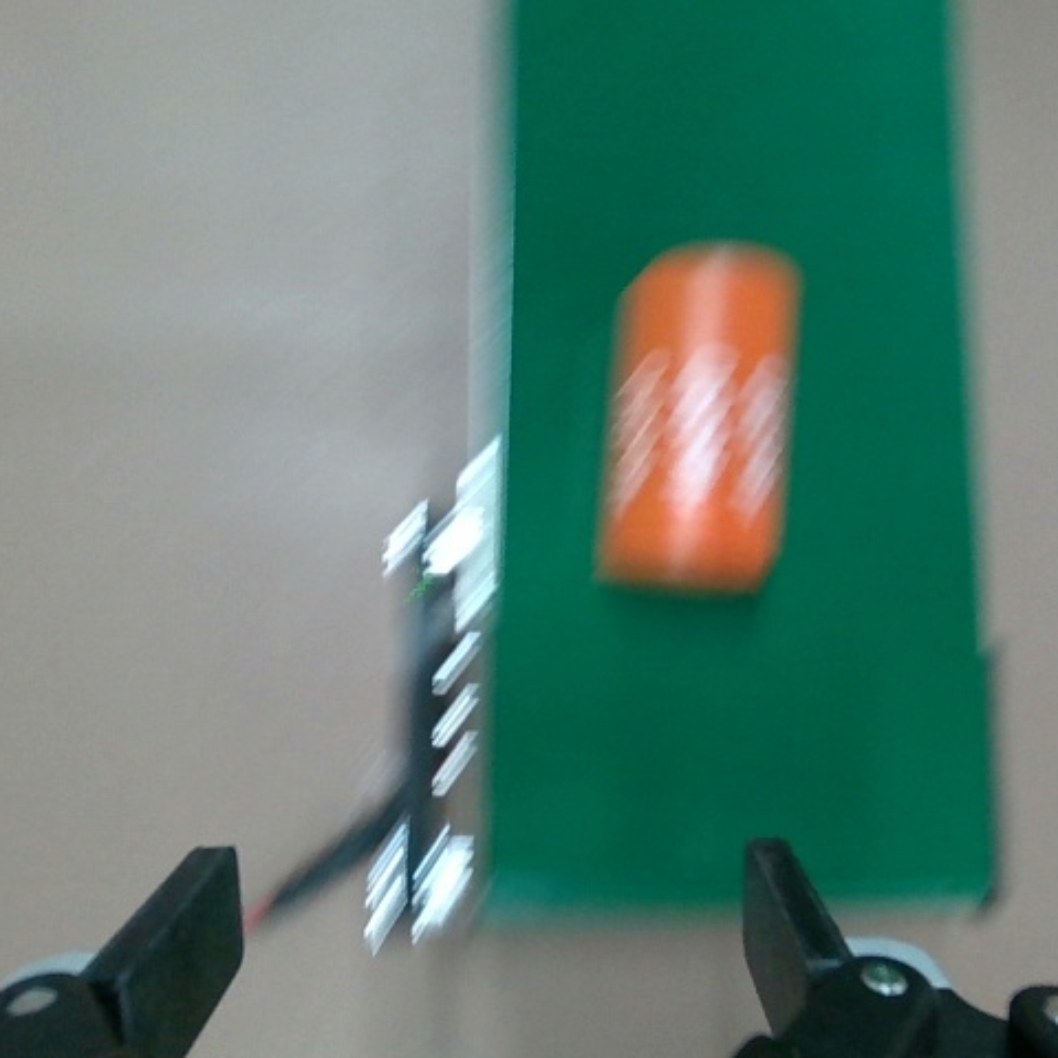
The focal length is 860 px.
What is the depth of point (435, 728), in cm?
24.5
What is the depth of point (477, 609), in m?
0.241
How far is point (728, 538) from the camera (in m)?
0.235
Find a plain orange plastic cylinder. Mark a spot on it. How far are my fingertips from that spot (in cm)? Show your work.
Where the fingertips would meet: at (497, 861), depth ≈ 16.4 cm
Plain orange plastic cylinder: at (704, 358), depth ≈ 23.6 cm
Ahead = object depth - fingertip depth = 23.6 - 16.4 = 7.2 cm
Right of the fingertips ≈ 5.3 cm
Down from the fingertips ≈ -11.2 cm
Total distance = √(ahead² + right² + down²) = √(7.2² + 5.3² + (-11.2)²) = 14.3 cm
